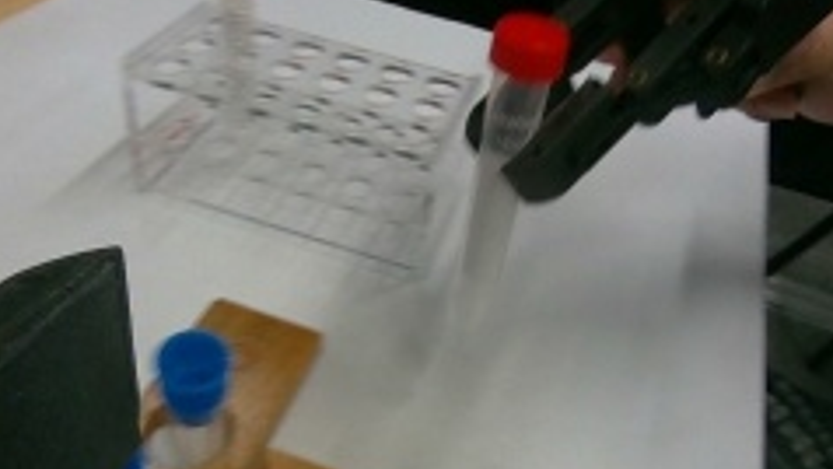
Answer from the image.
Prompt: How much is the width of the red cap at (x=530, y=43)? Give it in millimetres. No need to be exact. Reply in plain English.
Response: Around 19 mm across.

